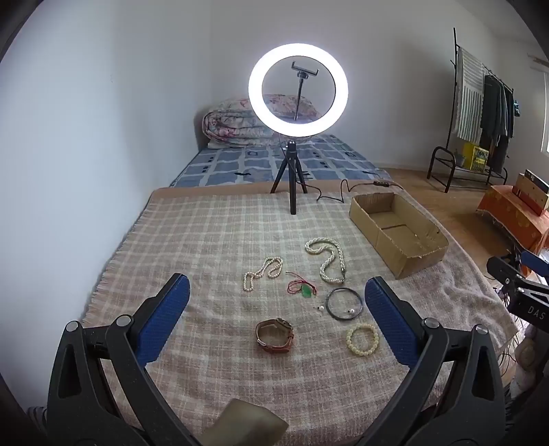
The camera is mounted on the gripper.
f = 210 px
Prompt: ok so the empty cardboard box at (398, 233) and the green pendant at (304, 288), which one is further away from the camera in this shot
Response: The empty cardboard box.

Prompt: What's the camera depth reading for the brown leather watch at (275, 336)? A rough figure will do.
Response: Approximately 299 mm.

Prompt: Is it the case that the surface at (264, 290) lies farther from the camera than the plaid blanket at (213, 233)?
Response: No.

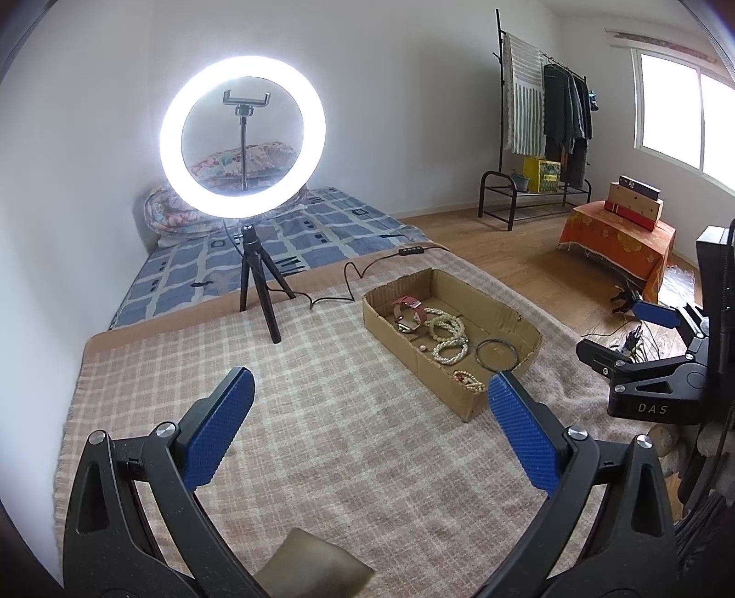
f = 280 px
Prompt: ok so the surface at (331, 133) and the shallow cardboard tray at (503, 318), which one is further away from the camera in this shot
Response: The surface at (331, 133).

Prompt: What's the camera depth reading for the small tripod at (257, 285)? A rough figure will do.
Response: Approximately 468 mm.

Prompt: Is it the case that the surface at (486, 350) lies farther from the camera than the surface at (233, 468)?
Response: Yes.

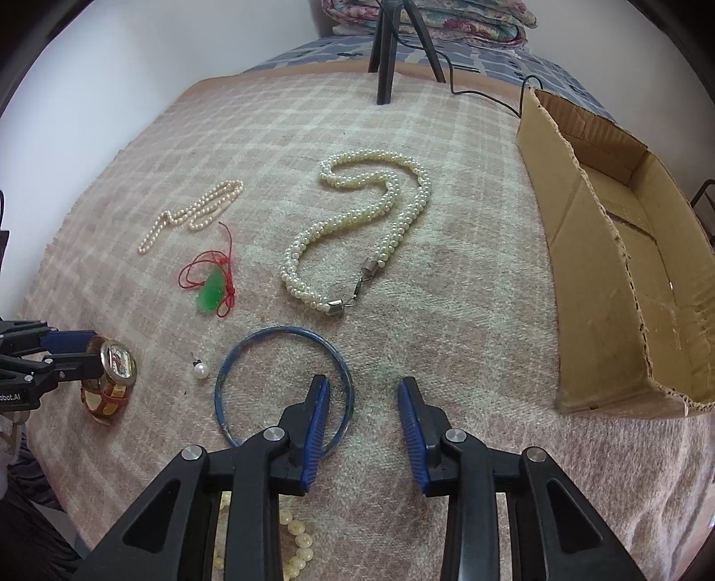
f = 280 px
Prompt: ok so the cardboard box at (595, 286) and the surface at (277, 277), which one is further away from the camera in this shot
Response: The surface at (277, 277).

Prompt: What's the camera depth reading for the surface at (353, 370)? A rough figure will do.
Response: Approximately 125 mm.

Prompt: Is it the case that the surface at (347, 90) lies farther from the camera than the surface at (335, 343)?
Response: Yes.

